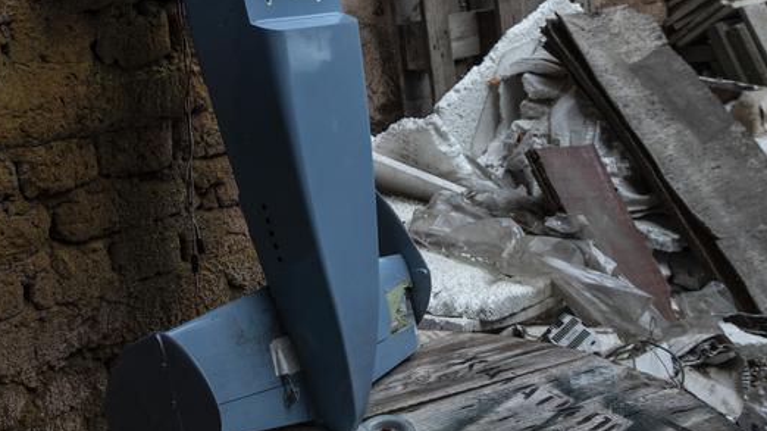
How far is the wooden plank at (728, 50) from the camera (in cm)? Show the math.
Endpoints: (717, 23), (739, 82)
Actual span ≈ 31.6 cm
Apparent span = √((739 − 717)² + (82 − 23)²) = 63 px
Focal length ≈ 1090 px
Depth = focal length × actual span ÷ apparent span = 1090 × 31.6 ÷ 63 = 546.7 cm
